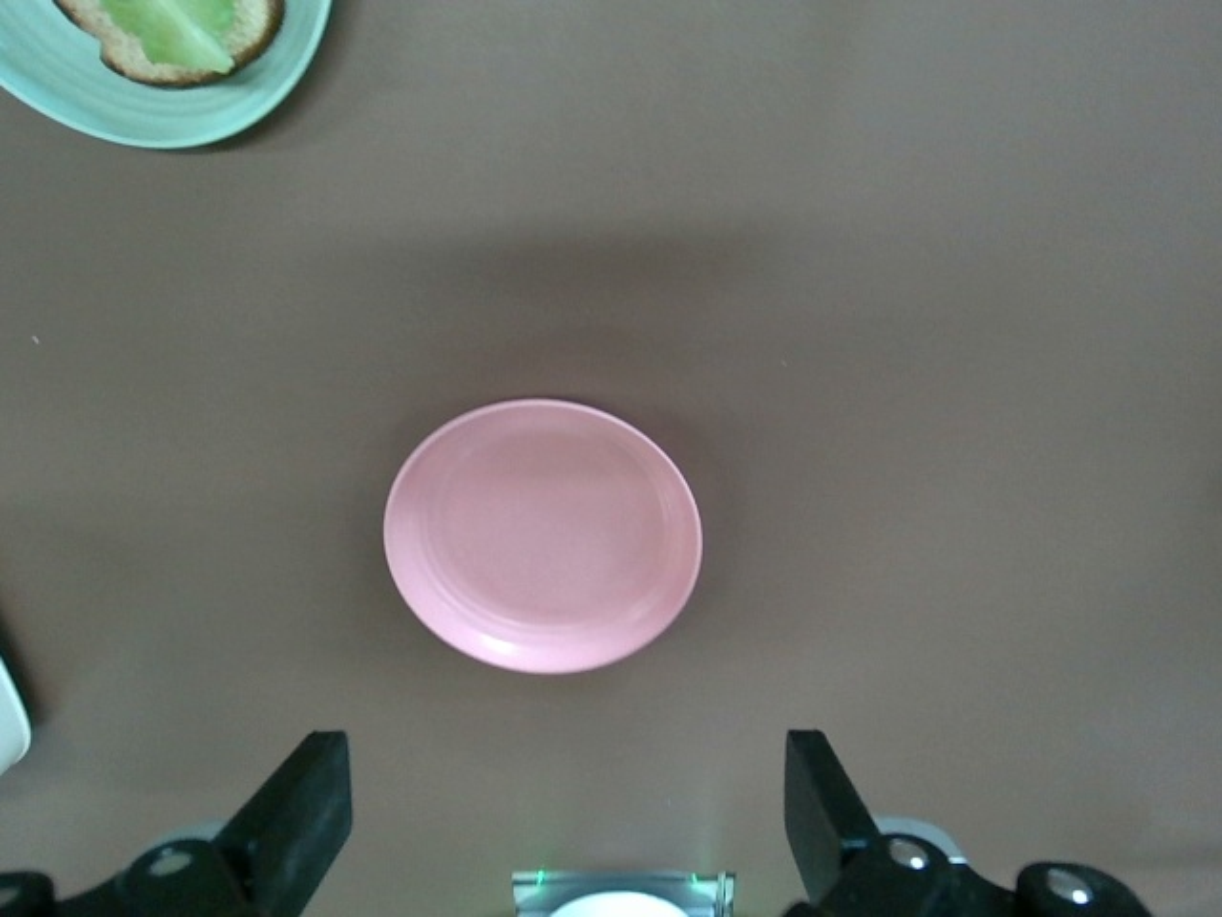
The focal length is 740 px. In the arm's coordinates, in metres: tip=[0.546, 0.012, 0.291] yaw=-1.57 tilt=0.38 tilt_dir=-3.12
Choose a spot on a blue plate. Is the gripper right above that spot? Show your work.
Blue plate: at (52, 67)
Where the gripper would land: (592, 340)
Error right in the picture ≈ -0.258 m
Error up in the picture ≈ 0.145 m
Picture right, in the arm's axes = (cos(yaw), sin(yaw)) = (cos(-1.57), sin(-1.57)) = (0.001, -1.000)
Picture up, in the arm's axes = (-sin(yaw), cos(yaw)) = (1.000, 0.001)
Move = error right * picture right + error up * picture up = -0.258 * (0.001, -1.000) + 0.145 * (1.000, 0.001) = (0.145, 0.258) m
Target = tip + move = (0.546, 0.012) + (0.145, 0.258) = (0.691, 0.270) m
Length of the move = sqrt(0.145^2 + 0.258^2) = 0.296 m
Lined up (within 0.02 m)? 0.296 >= 0.02, so no
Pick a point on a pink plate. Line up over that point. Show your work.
Pink plate: at (541, 533)
Where the gripper would land: (592, 340)
Error right in the picture ≈ -0.038 m
Error up in the picture ≈ -0.129 m
Picture right, in the arm's axes = (cos(yaw), sin(yaw)) = (cos(-1.57), sin(-1.57)) = (0.001, -1.000)
Picture up, in the arm's axes = (-sin(yaw), cos(yaw)) = (1.000, 0.001)
Move = error right * picture right + error up * picture up = -0.038 * (0.001, -1.000) + (-0.129) * (1.000, 0.001) = (-0.129, 0.038) m
Target = tip + move = (0.546, 0.012) + (-0.129, 0.038) = (0.417, 0.050) m
Length of the move = sqrt((-0.129)^2 + 0.038^2) = 0.134 m
Lined up before moving (within 0.02 m)? 0.134 >= 0.02, so no
